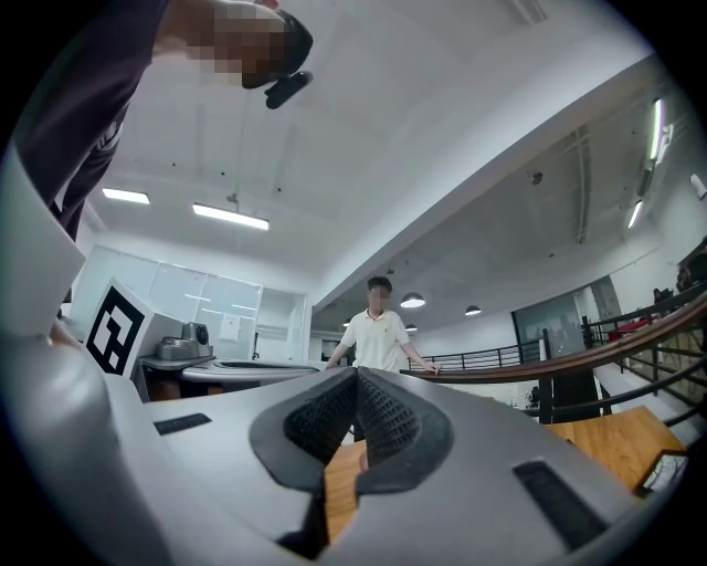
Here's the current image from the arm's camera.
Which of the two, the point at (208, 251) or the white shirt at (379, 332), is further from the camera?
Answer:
That would be the point at (208, 251).
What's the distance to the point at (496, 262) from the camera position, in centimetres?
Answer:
The point at (496, 262) sits about 409.2 centimetres away.
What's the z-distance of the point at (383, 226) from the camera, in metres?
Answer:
Looks like 1.824 metres.
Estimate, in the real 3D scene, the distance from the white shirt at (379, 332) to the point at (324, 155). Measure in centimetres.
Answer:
Roughly 273.4 centimetres.
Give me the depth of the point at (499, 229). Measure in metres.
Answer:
Roughly 3.017 metres.
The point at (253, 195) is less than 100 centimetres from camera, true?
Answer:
Nope
